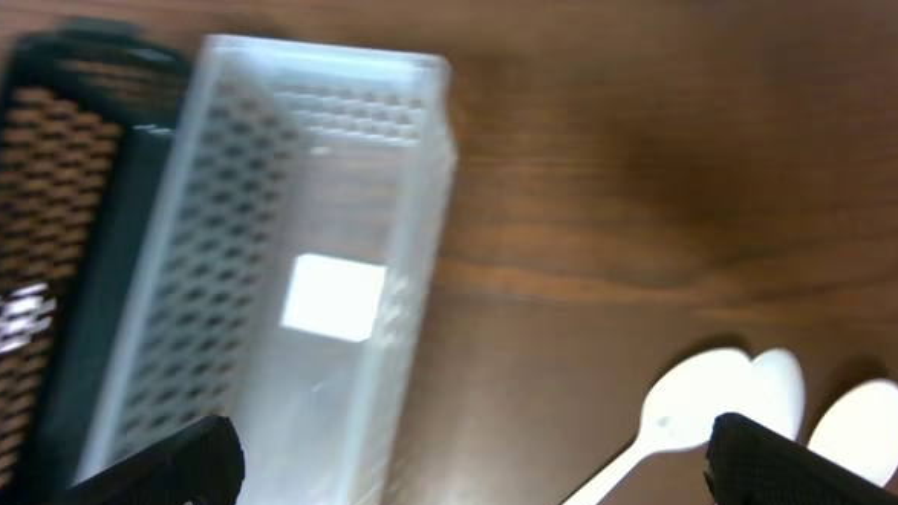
Operator: If you stood in front of the camera looking at it, would the black basket at <83, 115> be on your left? Return JSON.
Robot: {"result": "no"}
Operator: If the robot turned its wrist camera as little as possible so that the white basket at <266, 338> ended up dead centre, would it turn left or right? Return JSON.
Robot: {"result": "left"}
